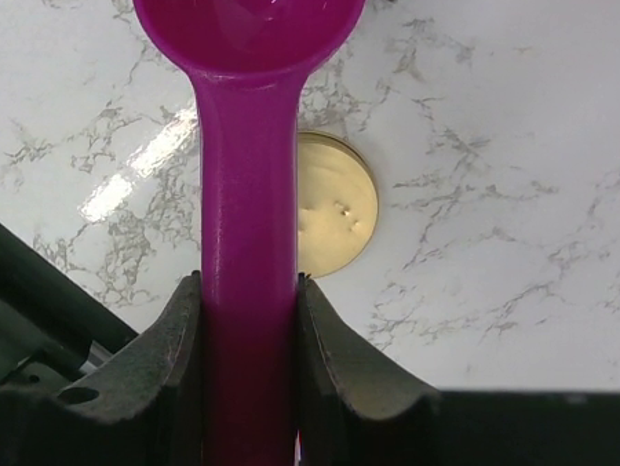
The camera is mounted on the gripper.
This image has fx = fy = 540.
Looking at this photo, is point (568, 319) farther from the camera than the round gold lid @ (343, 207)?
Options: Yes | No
Yes
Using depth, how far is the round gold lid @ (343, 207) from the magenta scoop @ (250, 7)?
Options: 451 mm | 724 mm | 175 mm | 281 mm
175 mm
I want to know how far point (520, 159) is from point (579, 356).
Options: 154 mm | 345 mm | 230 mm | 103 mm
154 mm
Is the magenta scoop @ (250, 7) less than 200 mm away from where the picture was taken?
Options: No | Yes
Yes
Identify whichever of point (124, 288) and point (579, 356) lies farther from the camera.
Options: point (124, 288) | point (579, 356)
point (579, 356)
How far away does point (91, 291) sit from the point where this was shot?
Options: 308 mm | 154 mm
308 mm
